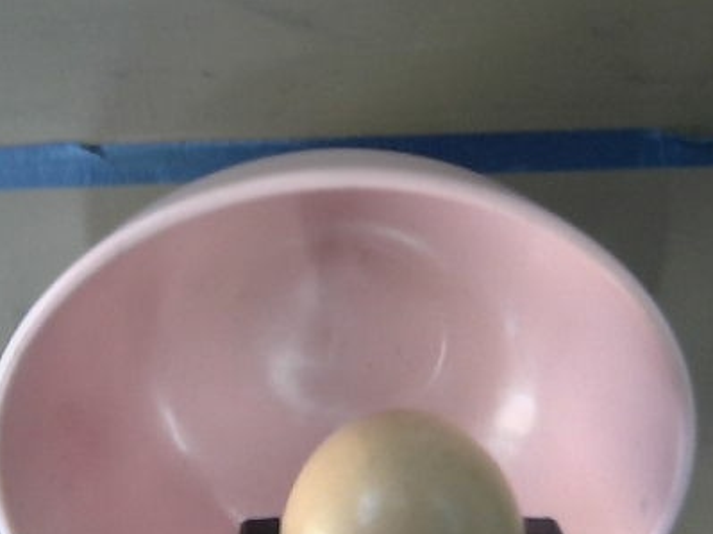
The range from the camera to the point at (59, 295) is 0.13 metres.
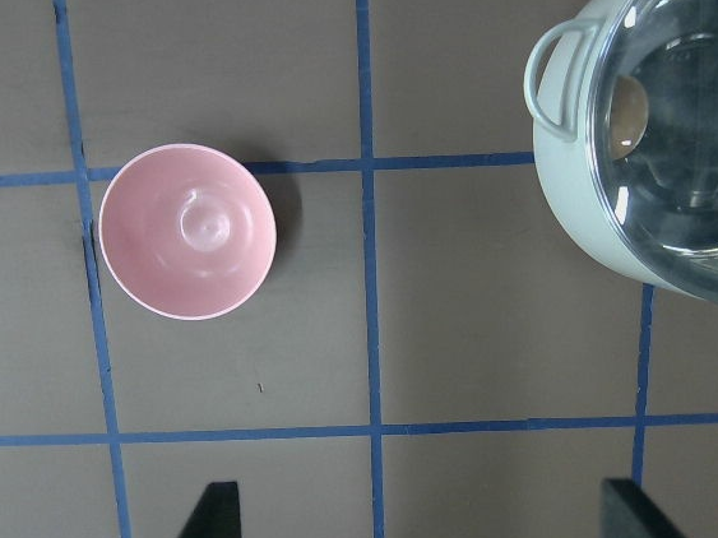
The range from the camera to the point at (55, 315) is 0.52 metres.
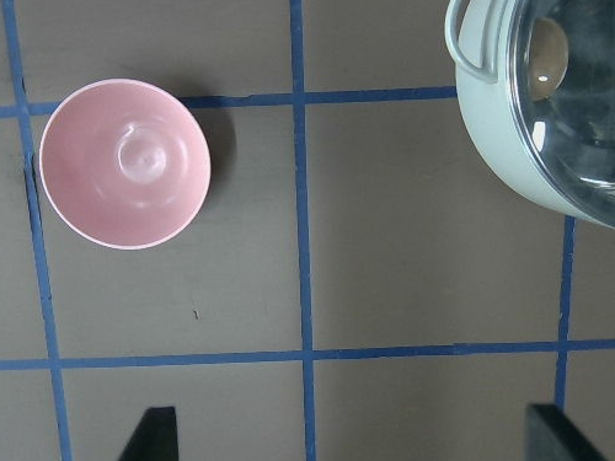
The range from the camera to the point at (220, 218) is 0.51 metres.
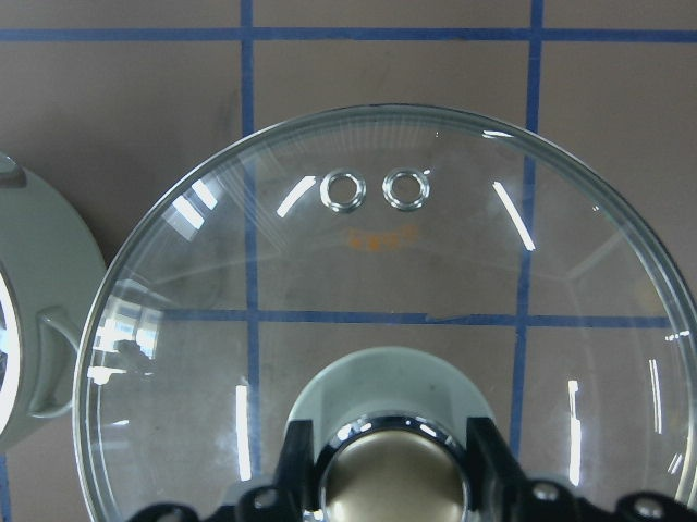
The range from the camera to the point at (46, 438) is 0.47 metres.
